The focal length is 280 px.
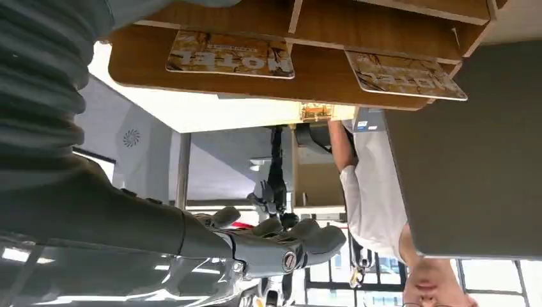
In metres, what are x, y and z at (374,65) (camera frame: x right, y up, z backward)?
(0.054, 0.047, -0.144)

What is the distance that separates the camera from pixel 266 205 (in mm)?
1880

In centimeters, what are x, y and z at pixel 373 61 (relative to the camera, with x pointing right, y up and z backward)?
(5.5, 5.1, -14.7)

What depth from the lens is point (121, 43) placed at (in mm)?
153

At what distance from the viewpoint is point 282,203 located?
202.7cm

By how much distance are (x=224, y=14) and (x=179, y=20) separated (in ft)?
0.074

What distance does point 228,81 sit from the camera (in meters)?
0.158

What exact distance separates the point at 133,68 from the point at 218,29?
5.2 centimetres

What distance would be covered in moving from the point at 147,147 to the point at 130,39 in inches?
50.68

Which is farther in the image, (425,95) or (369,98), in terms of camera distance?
(369,98)

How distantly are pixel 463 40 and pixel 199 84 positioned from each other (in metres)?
0.154

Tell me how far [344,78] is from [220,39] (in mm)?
82

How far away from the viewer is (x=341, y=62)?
7.09 inches

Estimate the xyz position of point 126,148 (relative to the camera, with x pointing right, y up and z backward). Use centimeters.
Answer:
(-71.4, 3.6, -136.2)

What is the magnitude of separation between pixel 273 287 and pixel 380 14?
5.908 ft

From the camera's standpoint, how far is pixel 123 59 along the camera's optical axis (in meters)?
0.150

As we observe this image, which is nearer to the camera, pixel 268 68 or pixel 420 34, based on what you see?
pixel 268 68

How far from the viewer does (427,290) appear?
726 mm

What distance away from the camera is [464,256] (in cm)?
17.8

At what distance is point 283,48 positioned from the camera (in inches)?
5.47
